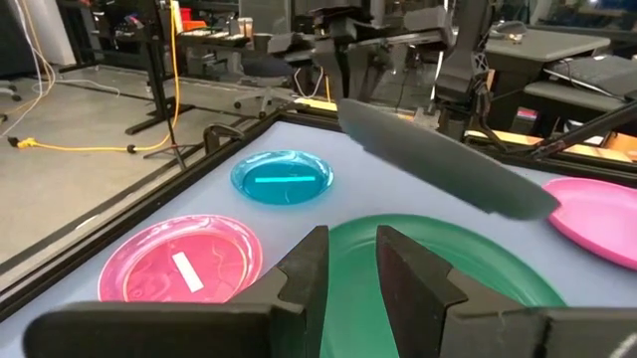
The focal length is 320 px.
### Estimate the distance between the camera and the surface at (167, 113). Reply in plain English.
Somewhere near 264.2 centimetres.

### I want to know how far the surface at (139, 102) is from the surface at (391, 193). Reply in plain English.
Somewhere around 342.5 centimetres.

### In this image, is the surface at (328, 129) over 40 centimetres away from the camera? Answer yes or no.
Yes

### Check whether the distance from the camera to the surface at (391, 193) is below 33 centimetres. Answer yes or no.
No

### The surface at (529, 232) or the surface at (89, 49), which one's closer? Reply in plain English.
It's the surface at (529, 232).

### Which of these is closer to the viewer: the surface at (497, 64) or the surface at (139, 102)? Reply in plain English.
Closer: the surface at (497, 64)

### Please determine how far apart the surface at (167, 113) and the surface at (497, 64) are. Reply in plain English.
Close to 249.2 centimetres.

